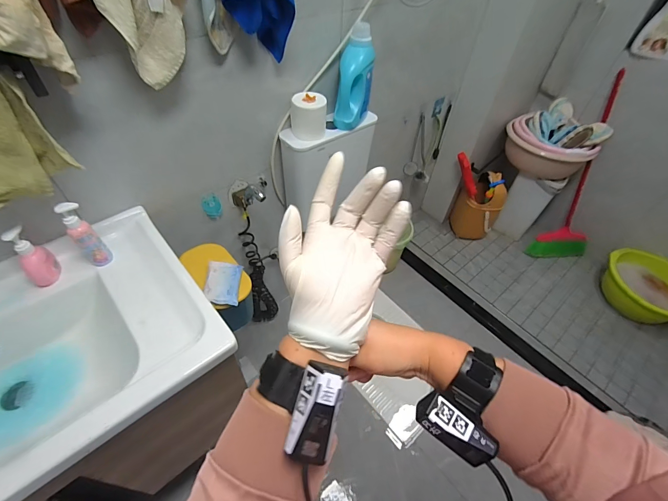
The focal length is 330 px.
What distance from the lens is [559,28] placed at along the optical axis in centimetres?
149.1

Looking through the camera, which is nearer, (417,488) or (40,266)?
(40,266)

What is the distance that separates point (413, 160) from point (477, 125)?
1.069 ft

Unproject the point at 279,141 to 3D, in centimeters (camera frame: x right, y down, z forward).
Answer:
(-16.7, -33.3, 100.3)

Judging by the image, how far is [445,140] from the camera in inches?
66.17

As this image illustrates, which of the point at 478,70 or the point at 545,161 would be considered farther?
the point at 545,161

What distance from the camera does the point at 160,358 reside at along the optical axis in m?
0.623

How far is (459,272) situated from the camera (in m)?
1.784

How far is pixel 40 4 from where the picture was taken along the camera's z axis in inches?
19.18

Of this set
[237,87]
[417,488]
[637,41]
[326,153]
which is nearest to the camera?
[237,87]

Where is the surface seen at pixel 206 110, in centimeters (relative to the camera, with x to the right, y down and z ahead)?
(-31.7, -34.7, 81.4)

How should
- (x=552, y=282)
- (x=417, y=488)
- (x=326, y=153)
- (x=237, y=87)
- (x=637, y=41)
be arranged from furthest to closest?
(x=552, y=282), (x=637, y=41), (x=417, y=488), (x=326, y=153), (x=237, y=87)

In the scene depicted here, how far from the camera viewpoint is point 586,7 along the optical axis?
1.397 metres

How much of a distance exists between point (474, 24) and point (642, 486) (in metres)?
1.561

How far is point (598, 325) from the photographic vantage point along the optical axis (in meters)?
1.623

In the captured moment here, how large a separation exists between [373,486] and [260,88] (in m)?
1.366

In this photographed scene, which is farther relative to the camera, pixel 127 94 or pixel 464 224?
pixel 464 224

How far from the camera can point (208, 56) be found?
72.9 centimetres

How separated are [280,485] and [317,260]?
18.1cm

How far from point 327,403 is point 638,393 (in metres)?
1.874

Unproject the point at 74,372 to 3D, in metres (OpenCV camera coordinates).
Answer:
(-0.549, 0.257, 0.693)

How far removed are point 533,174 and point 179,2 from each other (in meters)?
1.674

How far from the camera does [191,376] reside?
596 millimetres
